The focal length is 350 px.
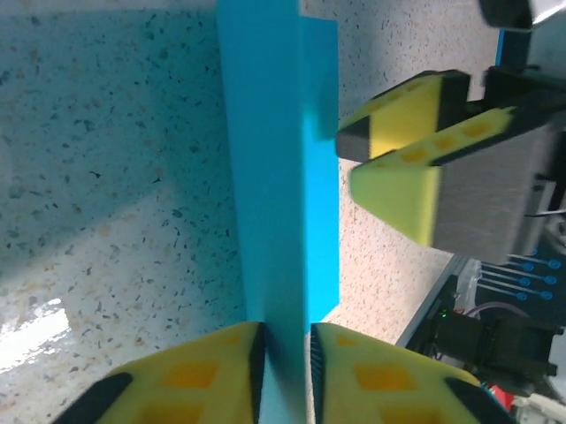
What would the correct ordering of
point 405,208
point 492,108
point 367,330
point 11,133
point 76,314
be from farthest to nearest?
point 367,330 > point 492,108 > point 405,208 > point 76,314 > point 11,133

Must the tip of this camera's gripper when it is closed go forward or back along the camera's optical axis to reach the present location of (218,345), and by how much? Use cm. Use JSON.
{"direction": "back", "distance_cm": 1.9}

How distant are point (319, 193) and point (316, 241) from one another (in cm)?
3.1

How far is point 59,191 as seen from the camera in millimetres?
103

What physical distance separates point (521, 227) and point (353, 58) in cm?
13.8

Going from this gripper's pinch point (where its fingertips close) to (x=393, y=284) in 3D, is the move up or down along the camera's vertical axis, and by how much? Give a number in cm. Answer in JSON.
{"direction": "down", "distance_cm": 4.1}

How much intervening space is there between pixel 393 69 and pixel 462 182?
0.17m

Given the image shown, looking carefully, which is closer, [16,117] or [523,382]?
[16,117]

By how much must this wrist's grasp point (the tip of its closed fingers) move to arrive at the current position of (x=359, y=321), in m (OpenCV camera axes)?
(0.065, 0.062, 0.206)

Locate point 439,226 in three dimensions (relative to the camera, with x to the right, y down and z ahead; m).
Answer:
(0.060, 0.006, 0.132)

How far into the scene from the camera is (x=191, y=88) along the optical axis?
13.1cm

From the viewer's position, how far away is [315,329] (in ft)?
0.27

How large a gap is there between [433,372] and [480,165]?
0.271 feet

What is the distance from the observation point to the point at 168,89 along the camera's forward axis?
4.87 inches

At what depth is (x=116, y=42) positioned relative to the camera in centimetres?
10.7

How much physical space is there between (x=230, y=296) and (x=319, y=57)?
0.437 ft

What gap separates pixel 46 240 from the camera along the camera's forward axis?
0.10 metres

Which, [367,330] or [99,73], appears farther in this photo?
[367,330]

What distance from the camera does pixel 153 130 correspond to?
12.2cm

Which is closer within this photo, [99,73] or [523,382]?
[99,73]

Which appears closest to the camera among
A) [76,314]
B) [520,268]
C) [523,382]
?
[76,314]

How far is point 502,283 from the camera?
28.32 inches

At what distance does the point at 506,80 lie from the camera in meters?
0.16

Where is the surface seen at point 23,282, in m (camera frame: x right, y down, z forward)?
(-0.076, 0.021, 0.100)

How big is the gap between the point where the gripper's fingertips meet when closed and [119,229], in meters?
0.07

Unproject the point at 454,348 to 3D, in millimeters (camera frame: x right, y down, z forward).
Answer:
(226, 181, 450)

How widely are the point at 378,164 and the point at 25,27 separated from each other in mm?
121
